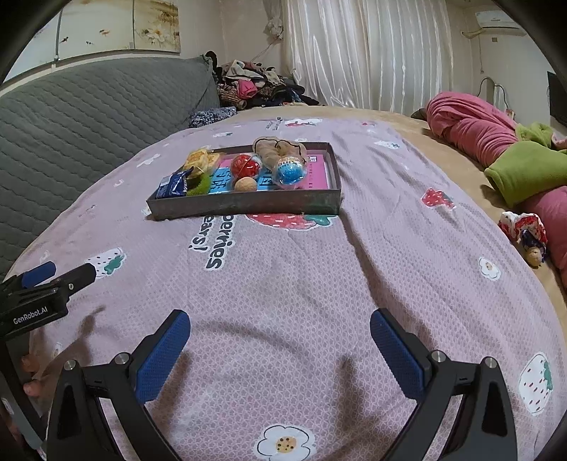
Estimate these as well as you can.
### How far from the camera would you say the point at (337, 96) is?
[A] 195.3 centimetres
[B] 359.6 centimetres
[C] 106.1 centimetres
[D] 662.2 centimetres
A

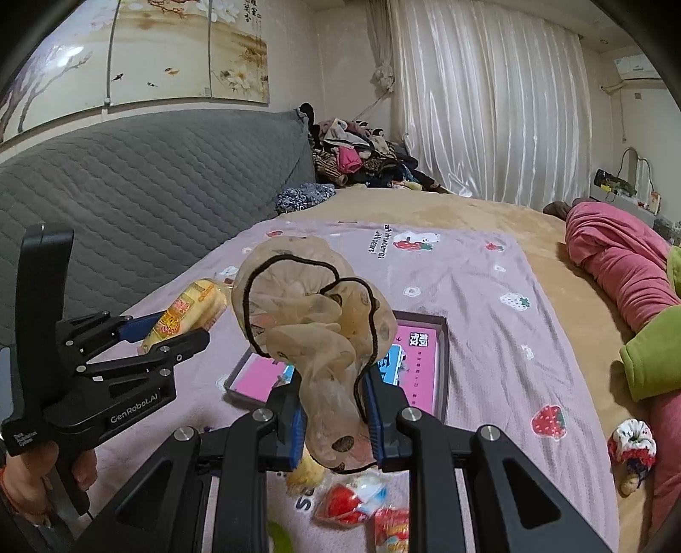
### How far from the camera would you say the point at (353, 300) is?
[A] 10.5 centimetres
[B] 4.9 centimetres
A

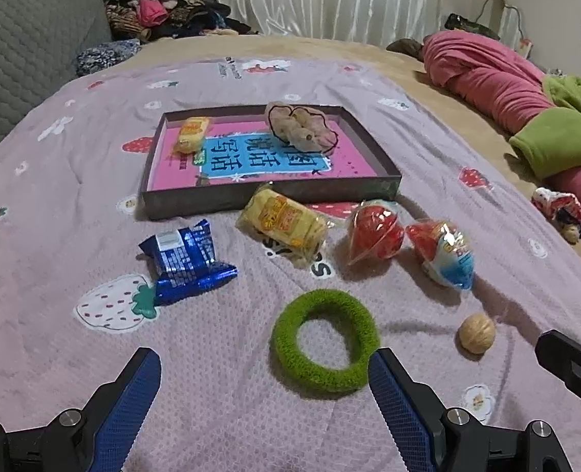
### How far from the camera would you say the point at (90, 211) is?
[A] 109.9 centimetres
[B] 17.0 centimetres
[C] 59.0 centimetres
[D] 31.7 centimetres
D

